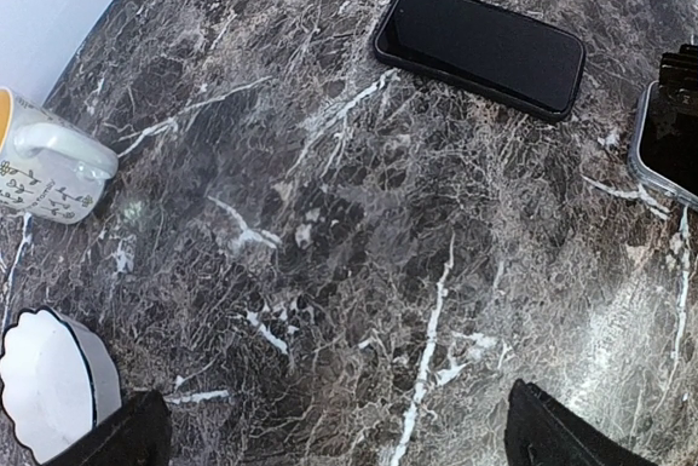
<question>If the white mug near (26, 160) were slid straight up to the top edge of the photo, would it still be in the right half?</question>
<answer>No</answer>
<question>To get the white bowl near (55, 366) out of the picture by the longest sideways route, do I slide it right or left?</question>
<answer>Right</answer>
